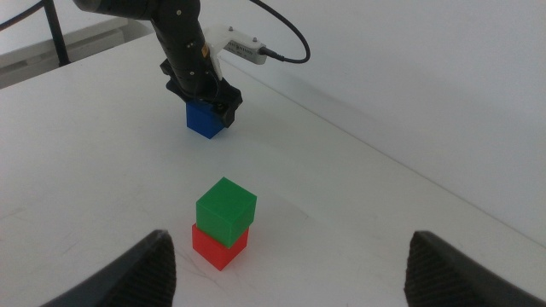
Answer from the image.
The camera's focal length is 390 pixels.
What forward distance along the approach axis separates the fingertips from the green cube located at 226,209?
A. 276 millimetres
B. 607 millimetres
A
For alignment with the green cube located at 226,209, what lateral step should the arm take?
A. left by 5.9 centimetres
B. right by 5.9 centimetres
A
